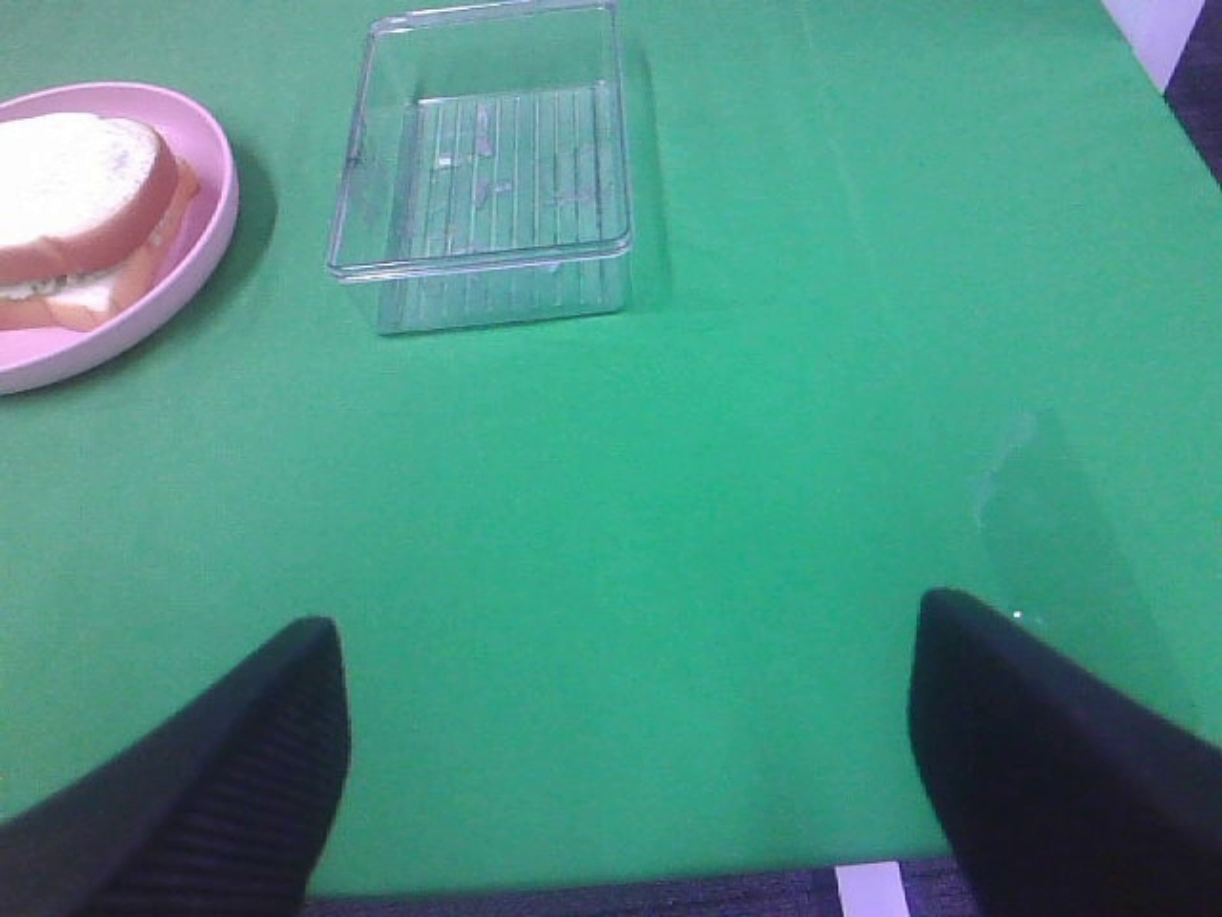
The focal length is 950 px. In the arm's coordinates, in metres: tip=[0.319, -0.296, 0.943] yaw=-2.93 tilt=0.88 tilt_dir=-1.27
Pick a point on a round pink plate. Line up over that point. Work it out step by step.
Round pink plate: at (48, 354)
Where the gripper would land: (665, 844)
Error right in the picture ≈ -0.246 m
Error up in the picture ≈ 0.187 m
Picture right, in the arm's axes = (cos(yaw), sin(yaw)) = (cos(-2.93), sin(-2.93)) = (-0.978, -0.210)
Picture up, in the arm's axes = (-sin(yaw), cos(yaw)) = (0.210, -0.978)
Move = error right * picture right + error up * picture up = -0.246 * (-0.978, -0.210) + 0.187 * (0.210, -0.978) = (0.280, -0.131) m
New position = tip + move = (0.319, -0.296) + (0.280, -0.131) = (0.599, -0.427) m
Length of the move = sqrt(0.280^2 + (-0.131)^2) = 0.309 m
Lined up already (within 0.02 m)? 0.309 >= 0.02, so no
